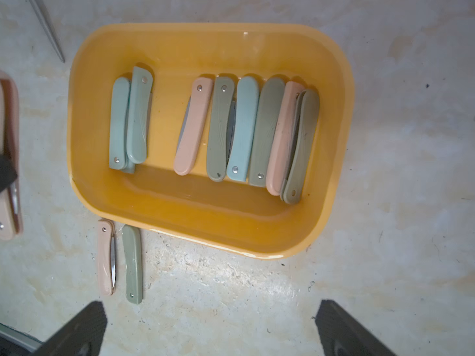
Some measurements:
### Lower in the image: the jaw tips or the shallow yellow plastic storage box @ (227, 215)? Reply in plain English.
In the image, the jaw tips appear lower than the shallow yellow plastic storage box @ (227, 215).

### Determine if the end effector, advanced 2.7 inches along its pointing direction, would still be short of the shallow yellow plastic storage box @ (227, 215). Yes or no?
yes

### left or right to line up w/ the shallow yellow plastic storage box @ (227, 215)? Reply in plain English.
In the photo, the shallow yellow plastic storage box @ (227, 215) is found to the right of the gripper.

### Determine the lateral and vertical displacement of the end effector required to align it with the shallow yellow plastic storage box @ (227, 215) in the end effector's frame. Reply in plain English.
The sideways and vertical offset from the gripper's axis to the shallow yellow plastic storage box @ (227, 215) is 0.5 inches right and 2.1 inches down.

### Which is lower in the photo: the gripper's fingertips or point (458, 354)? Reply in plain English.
Point (458, 354) is lower in the photo.

